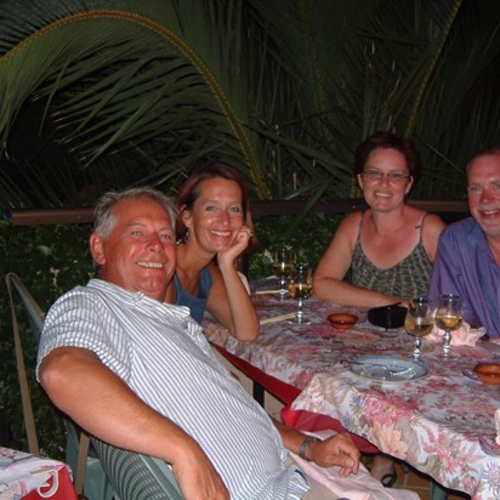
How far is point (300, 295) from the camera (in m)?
3.164
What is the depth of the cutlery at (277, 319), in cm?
306.8
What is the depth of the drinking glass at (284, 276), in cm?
323.8
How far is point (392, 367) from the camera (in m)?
2.389
